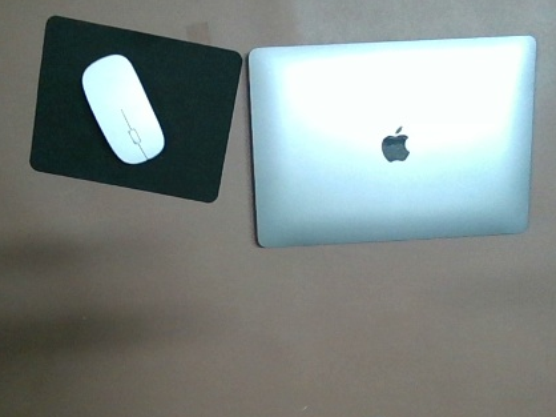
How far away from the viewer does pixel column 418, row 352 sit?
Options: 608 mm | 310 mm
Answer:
608 mm
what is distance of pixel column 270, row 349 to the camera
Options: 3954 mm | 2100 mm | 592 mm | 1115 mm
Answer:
592 mm
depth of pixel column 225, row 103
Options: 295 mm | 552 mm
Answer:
552 mm
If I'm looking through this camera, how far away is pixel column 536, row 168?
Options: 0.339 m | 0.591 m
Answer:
0.591 m
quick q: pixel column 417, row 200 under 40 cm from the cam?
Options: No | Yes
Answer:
No
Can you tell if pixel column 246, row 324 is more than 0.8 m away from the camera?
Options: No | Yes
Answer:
No
